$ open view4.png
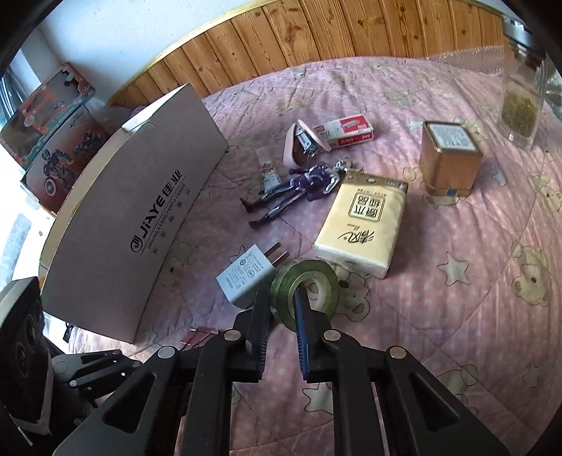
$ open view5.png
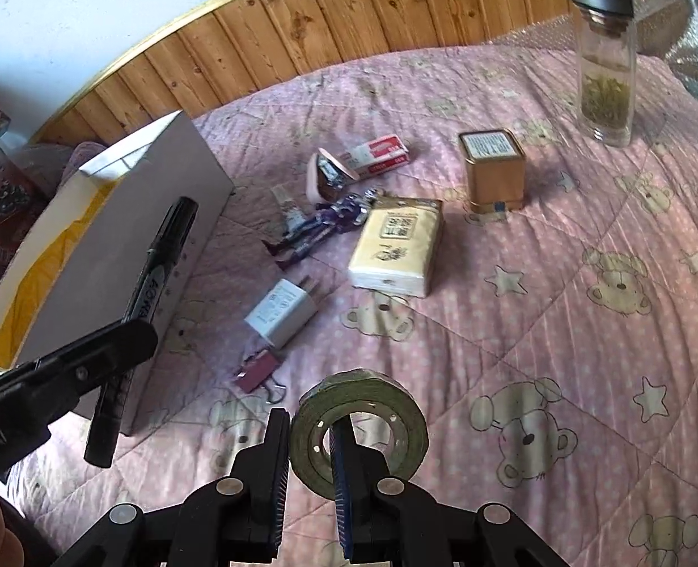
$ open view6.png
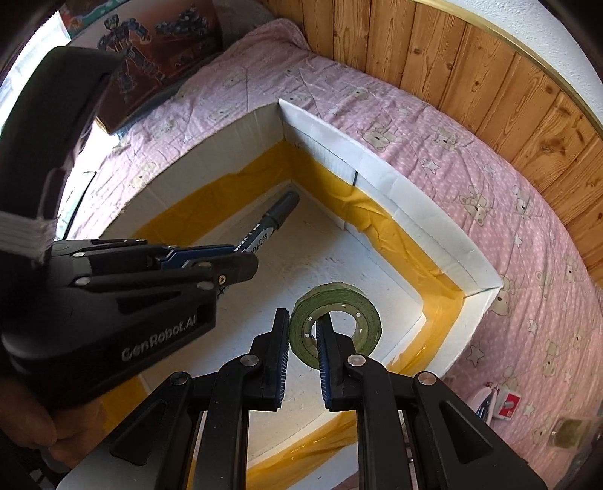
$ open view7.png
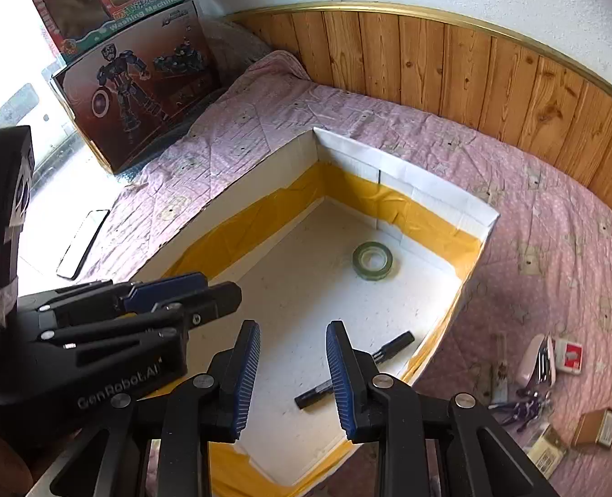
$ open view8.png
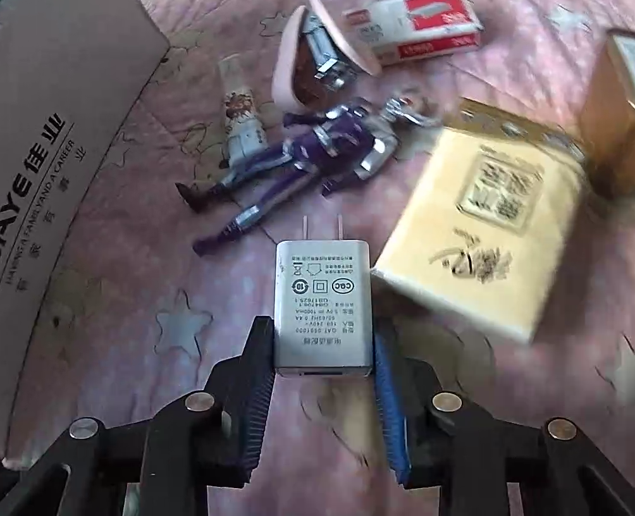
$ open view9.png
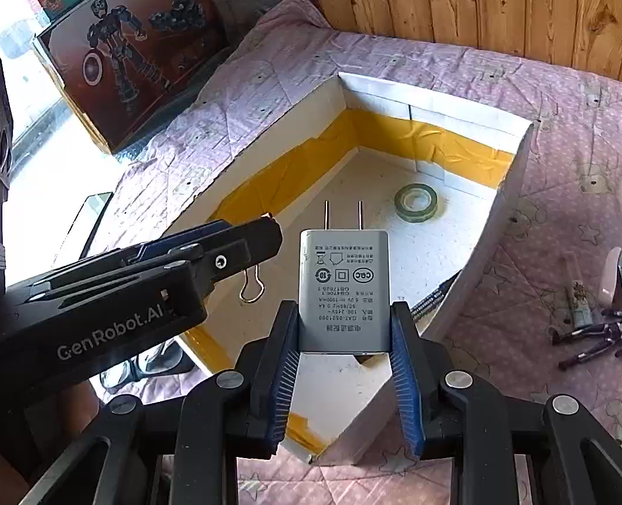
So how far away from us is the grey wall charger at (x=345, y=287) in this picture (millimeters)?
115 mm
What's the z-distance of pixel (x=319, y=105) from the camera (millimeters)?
370 mm
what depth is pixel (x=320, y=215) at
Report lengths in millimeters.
417 mm
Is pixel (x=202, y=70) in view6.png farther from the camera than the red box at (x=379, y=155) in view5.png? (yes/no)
yes
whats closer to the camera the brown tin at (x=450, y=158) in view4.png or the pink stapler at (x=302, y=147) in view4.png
the brown tin
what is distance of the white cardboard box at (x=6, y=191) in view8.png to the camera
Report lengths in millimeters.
149 mm
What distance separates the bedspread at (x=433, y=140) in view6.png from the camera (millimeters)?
297 mm
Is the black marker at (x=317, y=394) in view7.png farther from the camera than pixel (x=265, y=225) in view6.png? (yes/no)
yes
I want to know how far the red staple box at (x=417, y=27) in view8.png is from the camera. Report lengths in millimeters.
158 mm
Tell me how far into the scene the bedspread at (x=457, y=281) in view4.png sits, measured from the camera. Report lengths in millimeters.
113 mm
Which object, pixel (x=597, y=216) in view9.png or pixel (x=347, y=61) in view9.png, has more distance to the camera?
pixel (x=347, y=61) in view9.png
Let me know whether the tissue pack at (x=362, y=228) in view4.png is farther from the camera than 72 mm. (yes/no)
yes
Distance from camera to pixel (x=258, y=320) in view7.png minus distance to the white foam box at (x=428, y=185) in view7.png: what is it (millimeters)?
68 mm
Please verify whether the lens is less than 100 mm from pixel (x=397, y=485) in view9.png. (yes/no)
no
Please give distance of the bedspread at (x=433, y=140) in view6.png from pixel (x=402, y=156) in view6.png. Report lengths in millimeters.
87 mm
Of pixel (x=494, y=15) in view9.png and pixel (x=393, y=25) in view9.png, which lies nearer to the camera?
pixel (x=494, y=15) in view9.png
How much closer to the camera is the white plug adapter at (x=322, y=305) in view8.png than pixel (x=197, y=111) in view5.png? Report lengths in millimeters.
546 mm
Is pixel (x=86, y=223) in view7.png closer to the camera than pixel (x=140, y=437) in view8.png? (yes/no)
no
